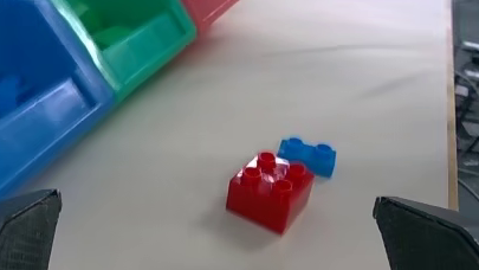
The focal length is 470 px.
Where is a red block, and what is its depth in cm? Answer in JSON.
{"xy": [271, 190], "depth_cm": 21.5}
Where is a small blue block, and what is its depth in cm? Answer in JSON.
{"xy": [318, 159], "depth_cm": 25.4}
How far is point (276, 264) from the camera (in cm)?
20.2
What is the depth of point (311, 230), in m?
0.220
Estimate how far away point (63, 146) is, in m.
0.224
